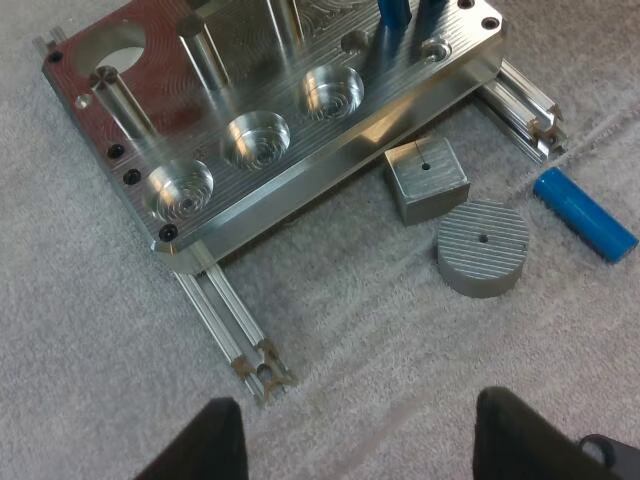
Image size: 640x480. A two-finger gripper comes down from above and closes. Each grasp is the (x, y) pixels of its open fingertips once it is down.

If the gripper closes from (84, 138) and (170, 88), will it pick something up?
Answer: Yes

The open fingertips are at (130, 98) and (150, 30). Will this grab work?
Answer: No

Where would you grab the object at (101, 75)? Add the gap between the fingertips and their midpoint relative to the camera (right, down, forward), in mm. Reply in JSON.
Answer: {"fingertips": [[98, 131], [156, 95]], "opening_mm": 38, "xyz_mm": [-118, -79, 352]}

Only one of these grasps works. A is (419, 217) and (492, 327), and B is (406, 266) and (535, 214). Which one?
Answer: B

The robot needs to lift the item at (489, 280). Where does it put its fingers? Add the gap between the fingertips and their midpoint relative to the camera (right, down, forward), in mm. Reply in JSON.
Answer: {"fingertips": [[417, 244], [542, 266]], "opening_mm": 71, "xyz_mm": [85, 2, 354]}

